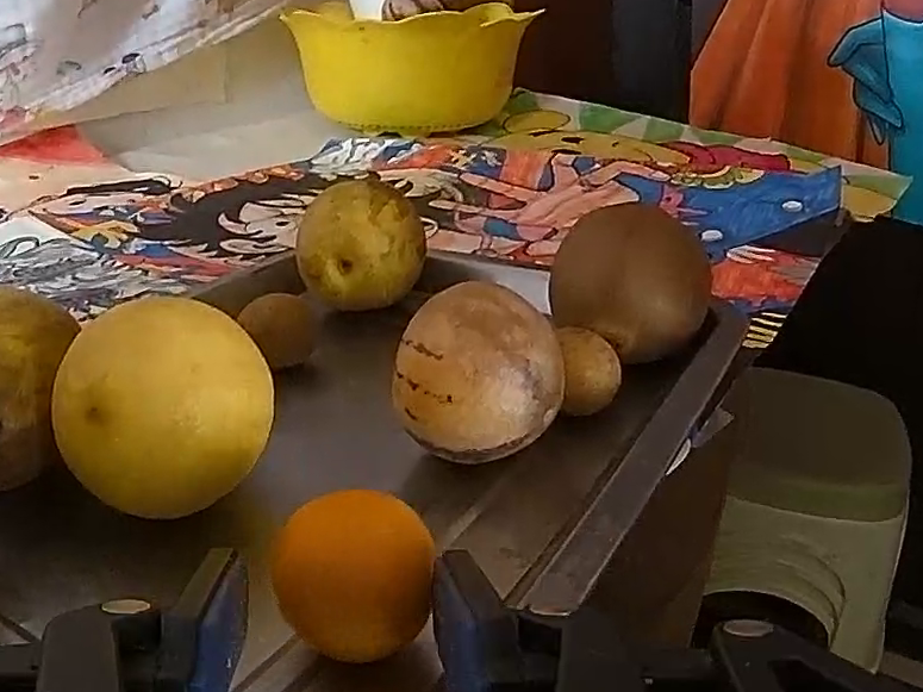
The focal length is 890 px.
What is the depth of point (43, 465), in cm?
22.1
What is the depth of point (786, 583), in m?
0.723
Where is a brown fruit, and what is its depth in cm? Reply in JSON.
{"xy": [631, 270], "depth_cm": 27.9}
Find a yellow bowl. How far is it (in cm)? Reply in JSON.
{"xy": [440, 72], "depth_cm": 64.7}
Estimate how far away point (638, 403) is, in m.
0.263
